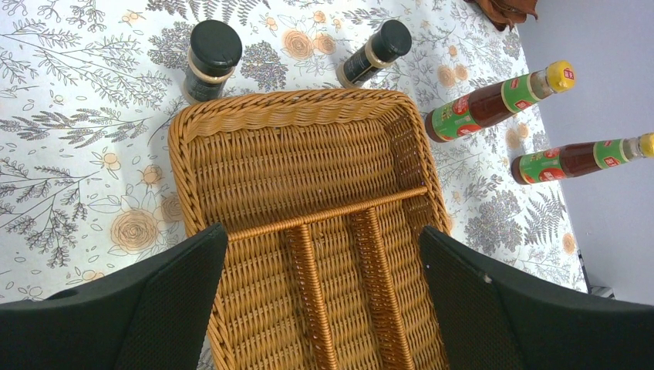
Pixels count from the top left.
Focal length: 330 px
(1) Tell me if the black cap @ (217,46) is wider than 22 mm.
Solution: Yes
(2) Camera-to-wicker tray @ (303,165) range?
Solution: 394 mm
